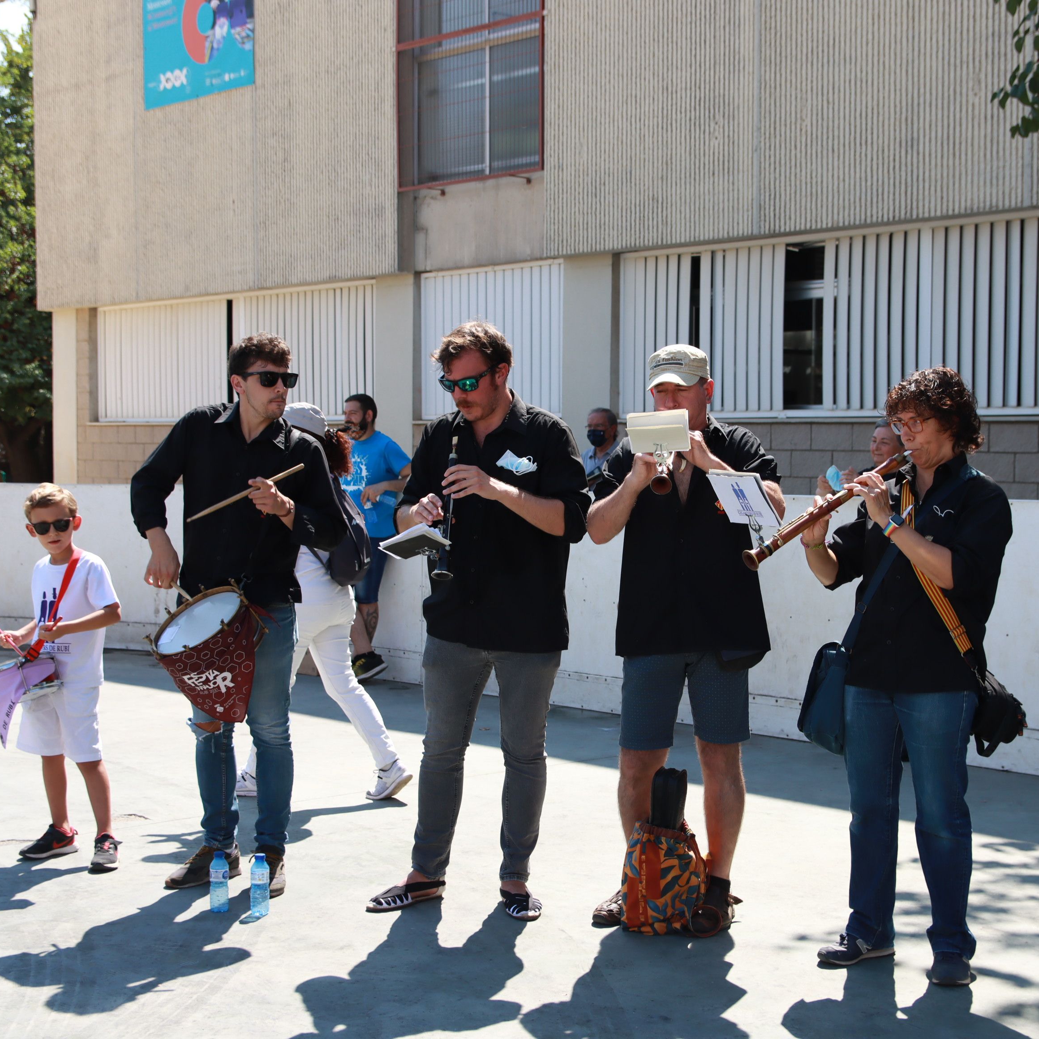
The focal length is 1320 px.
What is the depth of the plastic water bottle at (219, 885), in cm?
499.6
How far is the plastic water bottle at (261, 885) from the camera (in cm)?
490.6
